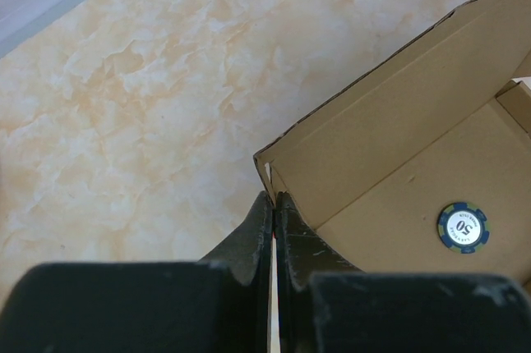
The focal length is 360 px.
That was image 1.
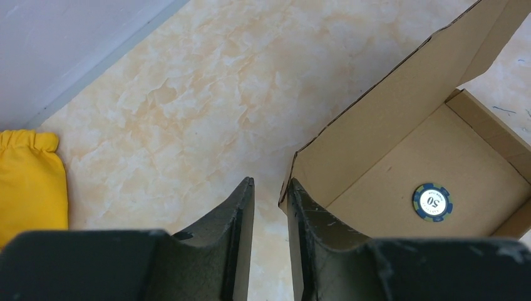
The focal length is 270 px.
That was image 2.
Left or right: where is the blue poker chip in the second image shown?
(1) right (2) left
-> 1
